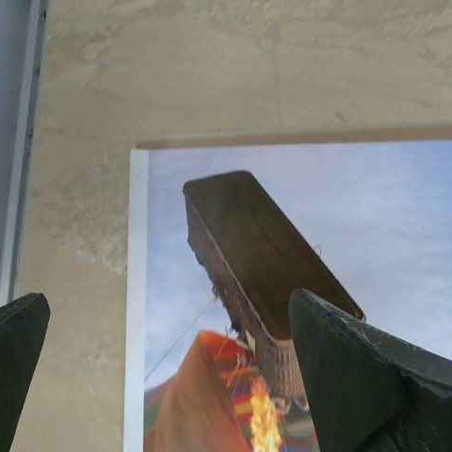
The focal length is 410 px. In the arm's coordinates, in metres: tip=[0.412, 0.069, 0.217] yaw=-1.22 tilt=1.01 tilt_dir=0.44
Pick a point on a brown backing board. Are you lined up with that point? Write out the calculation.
Brown backing board: at (451, 131)
Spot straight below the gripper: (211, 301)
Offset right in the picture ≈ 0.202 m
Offset up in the picture ≈ 0.138 m
Picture right, in the arm's axes = (cos(yaw), sin(yaw)) = (cos(-1.22), sin(-1.22)) = (0.344, -0.939)
Picture up, in the arm's axes = (-sin(yaw), cos(yaw)) = (0.939, 0.344)
Move = offset right · picture right + offset up · picture up = 0.202 · (0.344, -0.939) + 0.138 · (0.939, 0.344) = (0.199, -0.142) m
Goal = tip + move = (0.412, 0.069) + (0.199, -0.142) = (0.611, -0.073) m
Distance to move = √(0.199² + (-0.142)²) = 0.244 m
Lined up (within 0.02 m)? 0.244 ≥ 0.02, so no
